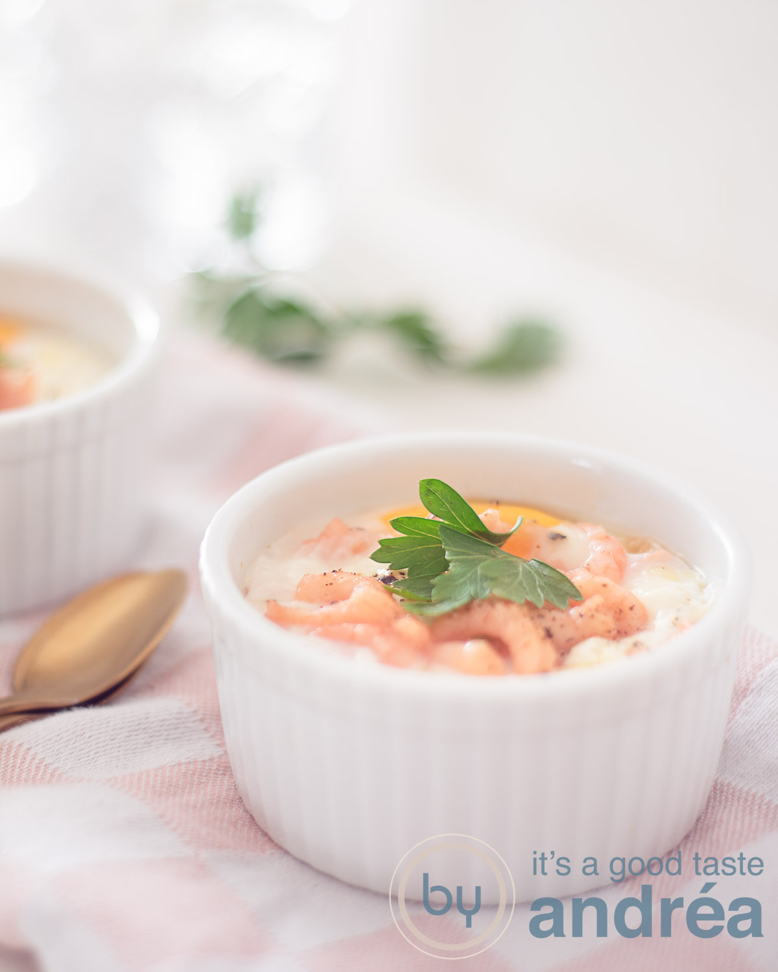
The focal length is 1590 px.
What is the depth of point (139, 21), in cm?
54.8
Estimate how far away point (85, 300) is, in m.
0.391
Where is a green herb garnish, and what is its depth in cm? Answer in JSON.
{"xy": [330, 328], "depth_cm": 44.5}
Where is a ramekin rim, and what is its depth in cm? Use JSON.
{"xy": [460, 682], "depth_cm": 23.7}
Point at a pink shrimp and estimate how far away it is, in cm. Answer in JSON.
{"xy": [340, 604], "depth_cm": 26.4}
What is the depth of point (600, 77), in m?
0.492
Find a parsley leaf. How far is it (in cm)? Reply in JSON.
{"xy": [462, 559], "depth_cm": 26.8}
